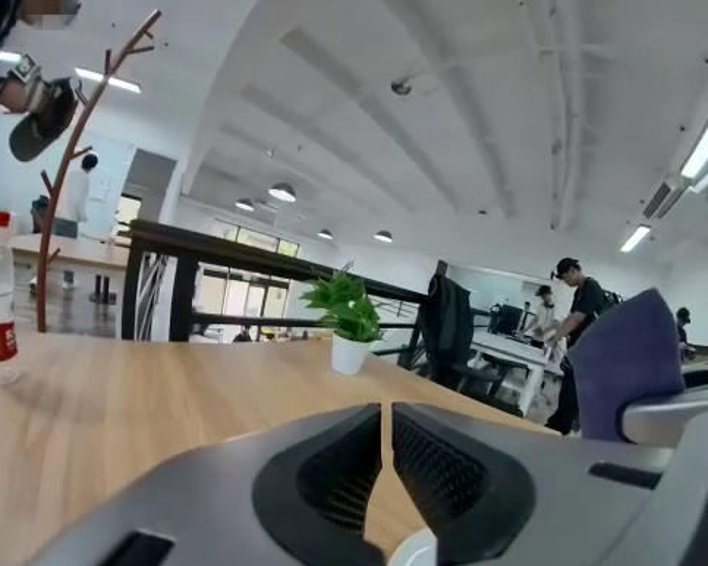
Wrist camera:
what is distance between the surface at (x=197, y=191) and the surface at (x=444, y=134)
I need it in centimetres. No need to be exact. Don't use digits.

Five hundred thirty centimetres.

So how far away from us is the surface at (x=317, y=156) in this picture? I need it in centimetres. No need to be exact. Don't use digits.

Four hundred twenty-four centimetres.

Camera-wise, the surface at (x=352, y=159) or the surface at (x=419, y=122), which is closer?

The surface at (x=419, y=122).

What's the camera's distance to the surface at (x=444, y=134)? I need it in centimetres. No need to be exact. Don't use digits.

Two hundred eighty-eight centimetres.

